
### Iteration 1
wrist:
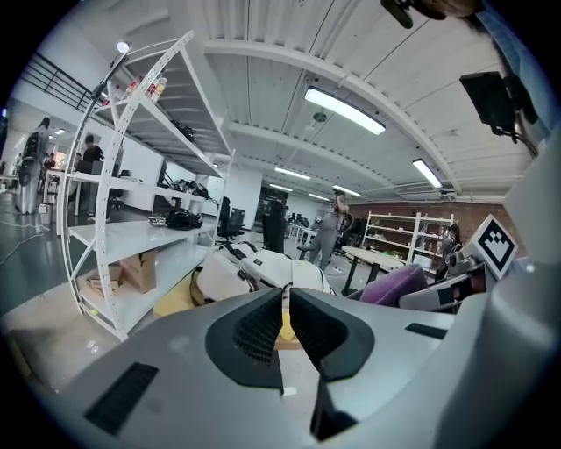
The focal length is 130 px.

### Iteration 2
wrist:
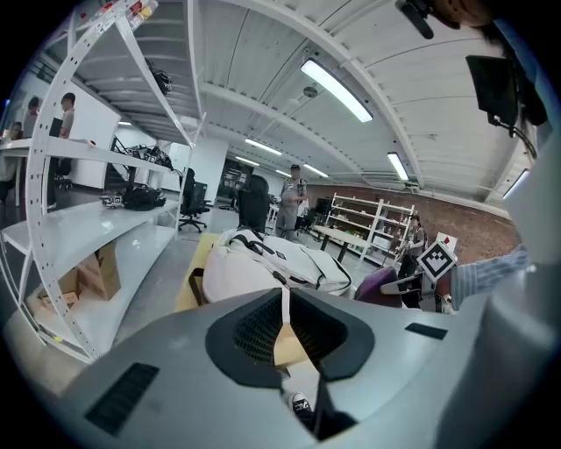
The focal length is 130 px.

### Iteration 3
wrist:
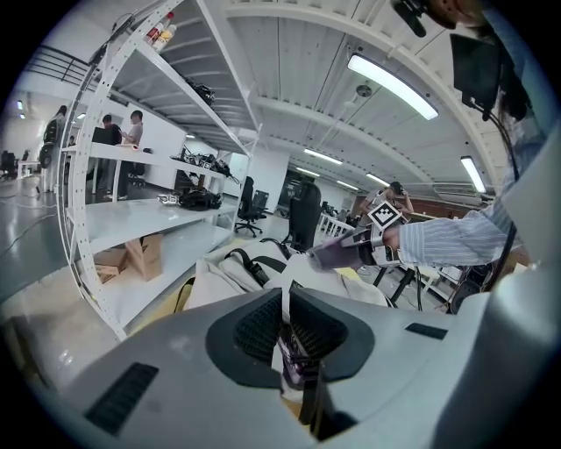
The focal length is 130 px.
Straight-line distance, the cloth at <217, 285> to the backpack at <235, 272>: 0.04 m.
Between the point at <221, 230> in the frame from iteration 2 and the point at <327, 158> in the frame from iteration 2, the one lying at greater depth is the point at <327, 158> in the frame from iteration 2.
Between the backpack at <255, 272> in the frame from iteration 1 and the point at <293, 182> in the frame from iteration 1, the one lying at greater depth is the point at <293, 182> in the frame from iteration 1.
